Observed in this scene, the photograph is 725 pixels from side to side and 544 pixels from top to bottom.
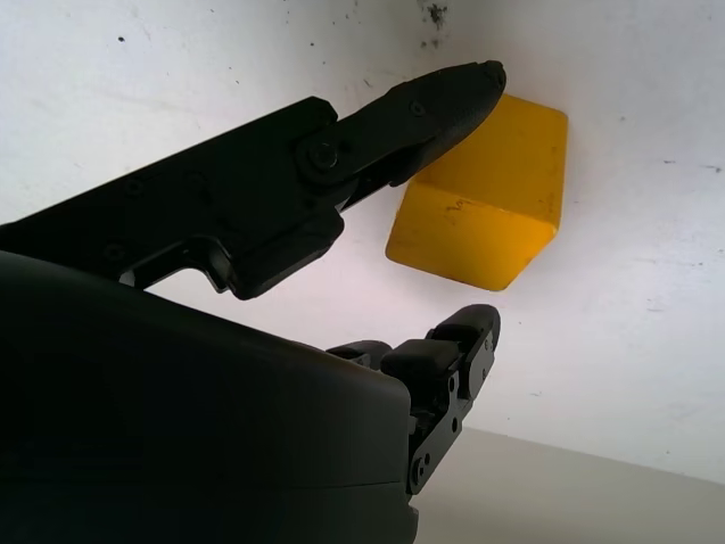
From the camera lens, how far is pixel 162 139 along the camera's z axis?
222mm

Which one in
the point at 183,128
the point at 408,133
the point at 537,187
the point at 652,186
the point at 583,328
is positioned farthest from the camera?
the point at 583,328

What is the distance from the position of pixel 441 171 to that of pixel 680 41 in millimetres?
73

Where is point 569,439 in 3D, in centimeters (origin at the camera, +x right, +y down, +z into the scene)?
(24.3, 19.7, 51.6)

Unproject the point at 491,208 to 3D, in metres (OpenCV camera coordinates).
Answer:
(0.037, -0.018, 0.129)

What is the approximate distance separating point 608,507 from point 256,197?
657 millimetres

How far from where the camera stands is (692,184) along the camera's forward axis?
0.524 ft

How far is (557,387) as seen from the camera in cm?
38.0

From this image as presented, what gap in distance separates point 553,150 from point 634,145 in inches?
1.41

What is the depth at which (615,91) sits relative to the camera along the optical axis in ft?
0.449

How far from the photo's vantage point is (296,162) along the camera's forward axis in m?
0.085

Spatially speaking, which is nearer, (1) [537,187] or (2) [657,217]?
(1) [537,187]

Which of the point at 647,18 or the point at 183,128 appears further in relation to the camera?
the point at 183,128

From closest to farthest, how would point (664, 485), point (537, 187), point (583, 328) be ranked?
point (537, 187), point (583, 328), point (664, 485)

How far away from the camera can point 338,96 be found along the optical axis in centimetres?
16.8

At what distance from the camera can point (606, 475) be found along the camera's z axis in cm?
55.6

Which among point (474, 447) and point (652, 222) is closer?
point (652, 222)

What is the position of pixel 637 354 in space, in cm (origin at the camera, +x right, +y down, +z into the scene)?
(18.1, 5.4, 28.9)

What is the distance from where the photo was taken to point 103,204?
0.233 feet

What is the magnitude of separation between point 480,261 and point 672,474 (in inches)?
22.58

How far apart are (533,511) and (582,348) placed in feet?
1.222

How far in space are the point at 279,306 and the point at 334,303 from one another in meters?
0.058

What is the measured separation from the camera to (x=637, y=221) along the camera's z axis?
0.599 ft
